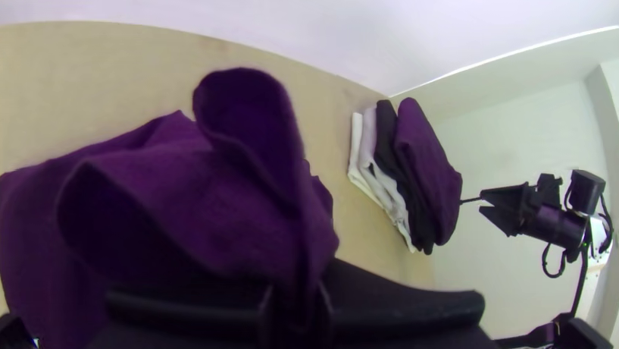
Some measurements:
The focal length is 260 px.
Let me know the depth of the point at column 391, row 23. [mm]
534

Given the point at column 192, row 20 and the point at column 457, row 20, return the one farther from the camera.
point at column 457, row 20

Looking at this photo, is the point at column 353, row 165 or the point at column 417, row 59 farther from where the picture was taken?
point at column 417, row 59

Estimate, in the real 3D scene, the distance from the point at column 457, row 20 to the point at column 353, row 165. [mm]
520

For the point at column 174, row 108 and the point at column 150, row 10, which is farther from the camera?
point at column 150, row 10

